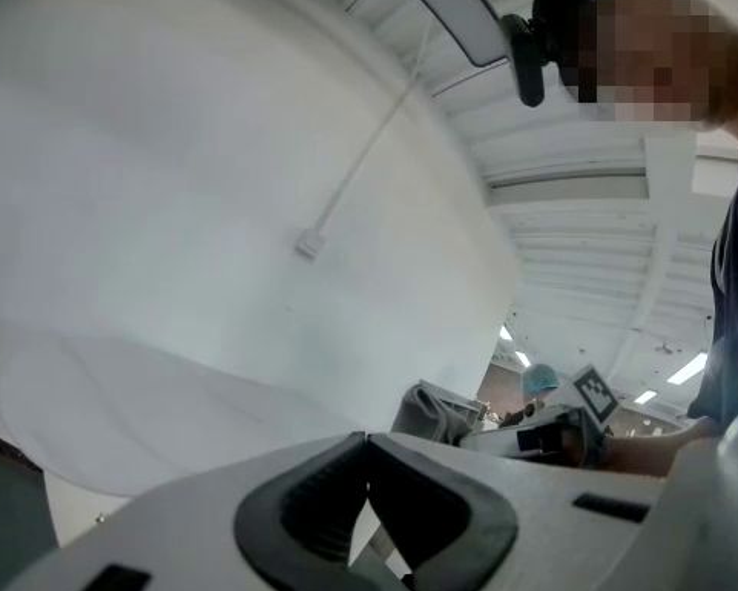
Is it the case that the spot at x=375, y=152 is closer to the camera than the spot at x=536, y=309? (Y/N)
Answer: Y
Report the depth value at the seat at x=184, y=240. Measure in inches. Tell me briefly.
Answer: It's 24.4 inches away.
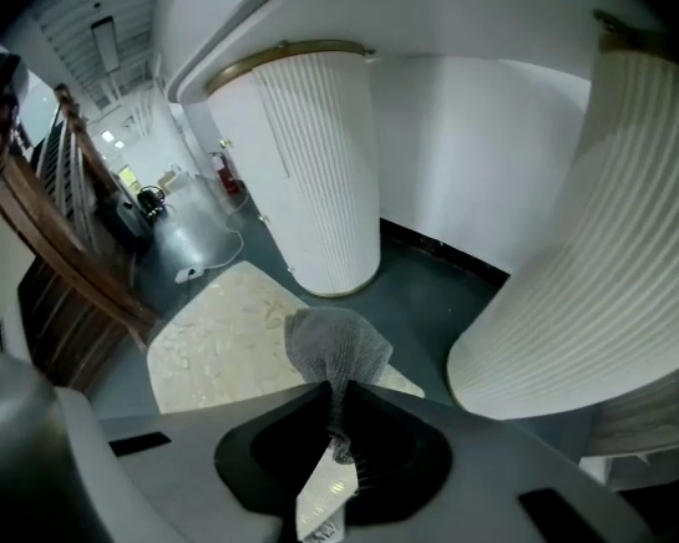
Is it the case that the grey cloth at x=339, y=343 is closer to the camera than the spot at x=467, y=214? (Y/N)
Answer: Y
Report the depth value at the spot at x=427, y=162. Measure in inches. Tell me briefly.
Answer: It's 22.6 inches away.
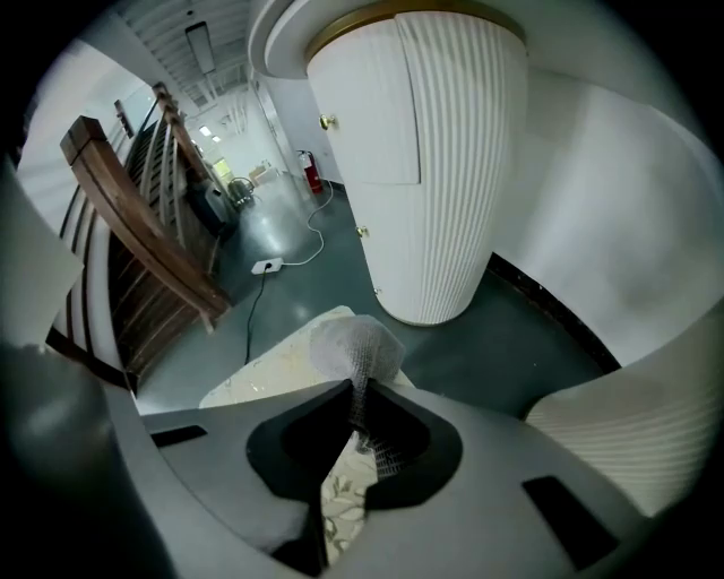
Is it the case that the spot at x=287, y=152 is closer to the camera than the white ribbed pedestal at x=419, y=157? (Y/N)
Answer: N
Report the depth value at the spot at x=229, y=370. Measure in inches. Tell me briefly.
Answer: It's 24.7 inches away.
